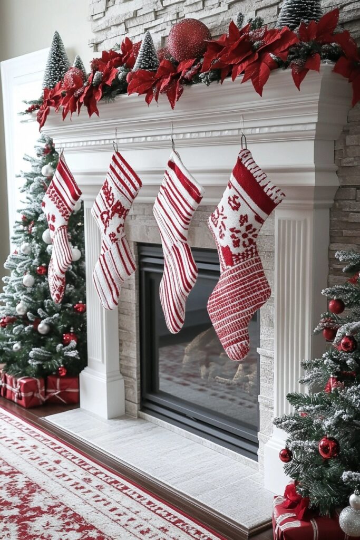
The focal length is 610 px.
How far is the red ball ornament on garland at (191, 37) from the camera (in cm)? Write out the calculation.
Edges: (167, 38), (210, 38)
Physical size ≈ 16.6 cm
Size in pixels = 210 - 167 = 43 px
Distance = focal length * physical size / size in pixels = 610 * 16.6 / 43 = 235.5 cm
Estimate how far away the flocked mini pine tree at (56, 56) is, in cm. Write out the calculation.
Edges: (57, 31), (44, 89)
Physical size ≈ 30.0 cm
Size in pixels = sqrt((57 - 44)^2 + (89 - 31)^2) = 59 px
Distance = focal length * physical size / size in pixels = 610 * 30.0 / 59 = 310.2 cm
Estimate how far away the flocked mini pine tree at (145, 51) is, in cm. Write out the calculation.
Edges: (148, 31), (135, 71)
Physical size ≈ 17.3 cm
Size in pixels = sqrt((148 - 135)^2 + (71 - 31)^2) = 42 px
Distance = focal length * physical size / size in pixels = 610 * 17.3 / 42 = 251.3 cm
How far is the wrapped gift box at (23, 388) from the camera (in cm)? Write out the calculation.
Edges: (1, 390), (45, 390)
Physical size ≈ 25.2 cm
Size in pixels = 45 - 1 = 44 px
Distance = focal length * physical size / size in pixels = 610 * 25.2 / 44 = 349.4 cm
